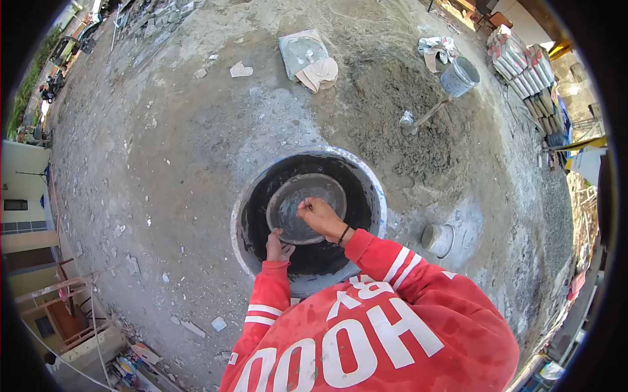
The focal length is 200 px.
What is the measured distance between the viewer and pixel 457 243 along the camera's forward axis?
148.7cm

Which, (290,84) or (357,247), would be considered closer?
(357,247)

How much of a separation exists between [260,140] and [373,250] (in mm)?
1373

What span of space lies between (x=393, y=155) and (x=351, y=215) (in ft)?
2.693

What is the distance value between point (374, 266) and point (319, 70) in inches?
61.87

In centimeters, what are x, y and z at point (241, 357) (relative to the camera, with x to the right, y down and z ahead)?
(-14.3, 34.0, 32.4)

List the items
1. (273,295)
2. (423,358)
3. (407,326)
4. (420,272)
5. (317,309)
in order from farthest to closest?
(273,295)
(317,309)
(420,272)
(407,326)
(423,358)

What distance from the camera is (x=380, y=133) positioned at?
1.482 meters

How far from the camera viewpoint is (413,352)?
156 millimetres

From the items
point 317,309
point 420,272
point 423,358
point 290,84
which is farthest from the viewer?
point 290,84

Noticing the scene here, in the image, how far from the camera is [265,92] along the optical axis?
60.72 inches

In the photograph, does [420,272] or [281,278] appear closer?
[420,272]

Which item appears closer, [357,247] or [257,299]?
[357,247]

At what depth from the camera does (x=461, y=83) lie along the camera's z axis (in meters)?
1.197

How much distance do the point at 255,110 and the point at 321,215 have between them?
1436 mm

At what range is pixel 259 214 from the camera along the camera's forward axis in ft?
3.122

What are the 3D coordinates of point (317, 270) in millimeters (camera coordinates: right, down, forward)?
(44, 292, 819)

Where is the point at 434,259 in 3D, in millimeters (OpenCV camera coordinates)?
(1110, 511, 1456)

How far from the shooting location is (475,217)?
1.505 m

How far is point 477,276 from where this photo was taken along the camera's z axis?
4.887 feet

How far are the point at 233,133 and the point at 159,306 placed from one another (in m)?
2.120

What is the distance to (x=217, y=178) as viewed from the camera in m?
1.486

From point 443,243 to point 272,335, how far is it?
144.3cm
